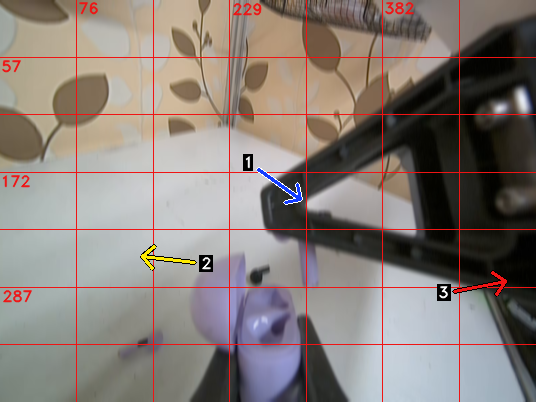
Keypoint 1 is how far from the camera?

It's about 3.0 in away.

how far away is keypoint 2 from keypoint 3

I'd say 11.9 in.

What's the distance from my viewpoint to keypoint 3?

2.0 in, roughly.

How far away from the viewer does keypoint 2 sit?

About 10.6 in from the camera.

